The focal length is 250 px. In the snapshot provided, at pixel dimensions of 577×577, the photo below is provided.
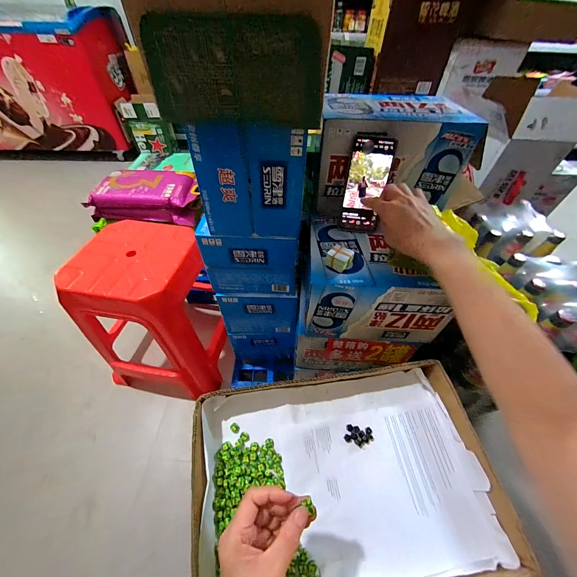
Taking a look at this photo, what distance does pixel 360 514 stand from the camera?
377 mm

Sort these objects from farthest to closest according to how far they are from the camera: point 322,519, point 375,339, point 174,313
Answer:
point 174,313 > point 375,339 > point 322,519

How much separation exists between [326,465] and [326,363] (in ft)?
0.82

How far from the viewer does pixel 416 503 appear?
0.39 metres

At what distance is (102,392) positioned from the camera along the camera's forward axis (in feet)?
2.77

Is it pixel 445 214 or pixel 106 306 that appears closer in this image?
pixel 445 214

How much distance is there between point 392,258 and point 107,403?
0.99 m

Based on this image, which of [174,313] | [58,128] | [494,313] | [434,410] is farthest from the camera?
[58,128]

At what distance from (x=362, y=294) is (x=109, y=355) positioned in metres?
0.79

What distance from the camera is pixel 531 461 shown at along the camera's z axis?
0.787 ft

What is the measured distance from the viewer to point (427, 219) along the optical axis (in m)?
0.32

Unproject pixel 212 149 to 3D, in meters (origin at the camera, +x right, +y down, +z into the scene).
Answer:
(-0.112, -0.205, 0.366)

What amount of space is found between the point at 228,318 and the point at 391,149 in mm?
531

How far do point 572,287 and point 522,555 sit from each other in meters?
0.45

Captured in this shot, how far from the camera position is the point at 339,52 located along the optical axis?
0.89 metres

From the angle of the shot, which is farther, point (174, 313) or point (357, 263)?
point (174, 313)

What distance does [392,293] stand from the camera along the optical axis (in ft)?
1.36

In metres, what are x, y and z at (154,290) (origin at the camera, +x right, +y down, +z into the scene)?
(-0.315, 0.004, 0.584)

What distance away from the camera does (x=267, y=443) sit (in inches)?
16.14

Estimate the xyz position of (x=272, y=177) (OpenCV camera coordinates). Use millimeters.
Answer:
(-25, -176, 395)

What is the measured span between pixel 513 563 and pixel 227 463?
0.42 m

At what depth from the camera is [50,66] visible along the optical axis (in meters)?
1.53
